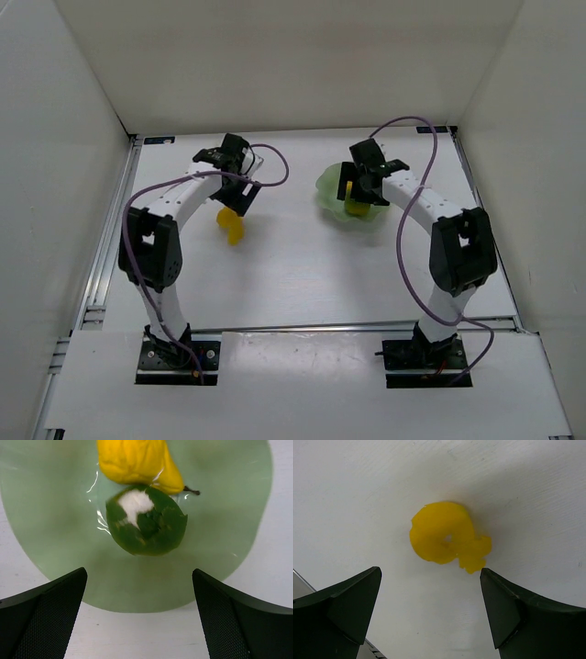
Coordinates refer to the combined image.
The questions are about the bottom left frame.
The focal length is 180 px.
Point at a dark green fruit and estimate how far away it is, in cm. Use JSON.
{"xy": [146, 526], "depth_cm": 15.9}
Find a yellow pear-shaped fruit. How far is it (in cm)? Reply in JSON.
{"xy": [137, 463], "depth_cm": 14.0}
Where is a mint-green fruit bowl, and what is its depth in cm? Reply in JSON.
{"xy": [220, 531], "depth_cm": 17.5}
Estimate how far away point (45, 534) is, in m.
0.179
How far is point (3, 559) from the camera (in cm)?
24.1
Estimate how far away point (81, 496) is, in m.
0.195
